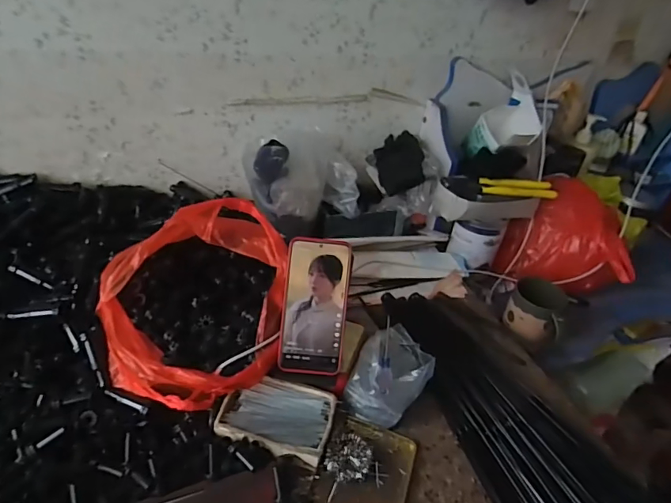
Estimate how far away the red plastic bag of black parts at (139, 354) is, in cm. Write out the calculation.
Edges: (193, 203), (193, 411)
Actual span across the line of sight ≈ 25.8 cm
Span in the image = 411 − 203 = 208 px
Focal length ≈ 450 px
Distance from the camera = focal length × actual span / span in the image = 450 × 25.8 / 208 = 55.8 cm
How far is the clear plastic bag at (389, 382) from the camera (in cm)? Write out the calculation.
Edges: (414, 341), (355, 416)
Actual span across the line of sight ≈ 12.5 cm
Span in the image = √((414 − 355)² + (416 − 341)²) = 95 px
Distance from the camera = focal length × actual span / span in the image = 450 × 12.5 / 95 = 59.2 cm
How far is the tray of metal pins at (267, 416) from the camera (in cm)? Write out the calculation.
Edges: (224, 398), (330, 432)
Actual span across the line of sight ≈ 13.3 cm
Span in the image = √((330 − 224)² + (432 − 398)²) = 111 px
Distance from the camera = focal length × actual span / span in the image = 450 × 13.3 / 111 = 53.9 cm
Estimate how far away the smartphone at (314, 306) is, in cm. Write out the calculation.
Edges: (322, 239), (308, 373)
Actual span across the line of sight ≈ 16.7 cm
Span in the image = √((322 − 308)² + (373 − 239)²) = 135 px
Distance from the camera = focal length × actual span / span in the image = 450 × 16.7 / 135 = 55.7 cm
